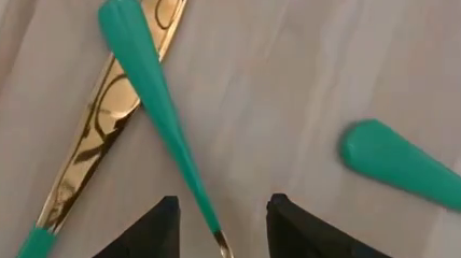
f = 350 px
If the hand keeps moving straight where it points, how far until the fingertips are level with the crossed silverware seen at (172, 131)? About 3 centimetres.
